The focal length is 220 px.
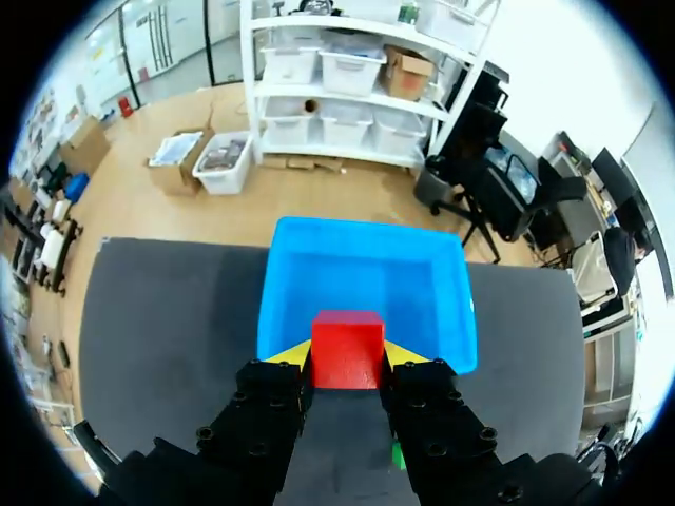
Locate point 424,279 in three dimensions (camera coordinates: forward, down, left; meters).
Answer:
(0.308, 0.031, -0.112)

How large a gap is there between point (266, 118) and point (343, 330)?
4.180ft

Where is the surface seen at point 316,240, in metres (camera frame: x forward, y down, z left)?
(0.269, -0.021, 0.037)

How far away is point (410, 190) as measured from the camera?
1399mm

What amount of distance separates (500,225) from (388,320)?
942 millimetres

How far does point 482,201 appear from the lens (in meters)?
0.899

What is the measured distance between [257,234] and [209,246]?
86.8cm

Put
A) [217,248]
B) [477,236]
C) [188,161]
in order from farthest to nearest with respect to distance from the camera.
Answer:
1. [477,236]
2. [188,161]
3. [217,248]

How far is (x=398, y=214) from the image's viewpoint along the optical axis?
128.9cm

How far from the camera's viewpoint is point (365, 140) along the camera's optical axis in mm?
1254

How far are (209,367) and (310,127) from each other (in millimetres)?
1348

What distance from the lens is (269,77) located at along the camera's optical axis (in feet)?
2.645

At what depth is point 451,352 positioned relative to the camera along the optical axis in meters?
0.236

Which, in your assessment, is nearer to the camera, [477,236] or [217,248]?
[217,248]

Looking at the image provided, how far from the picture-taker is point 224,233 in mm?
1073

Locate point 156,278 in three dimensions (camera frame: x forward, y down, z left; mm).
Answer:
(239, 31, 283)

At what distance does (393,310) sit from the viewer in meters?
0.284

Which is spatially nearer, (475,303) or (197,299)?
(197,299)

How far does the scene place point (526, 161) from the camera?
1.204 metres

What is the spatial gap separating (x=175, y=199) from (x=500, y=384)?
1.710m

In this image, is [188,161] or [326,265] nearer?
[326,265]

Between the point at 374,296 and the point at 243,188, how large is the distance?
124.6cm

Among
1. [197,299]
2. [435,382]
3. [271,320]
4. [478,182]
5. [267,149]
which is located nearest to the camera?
[435,382]
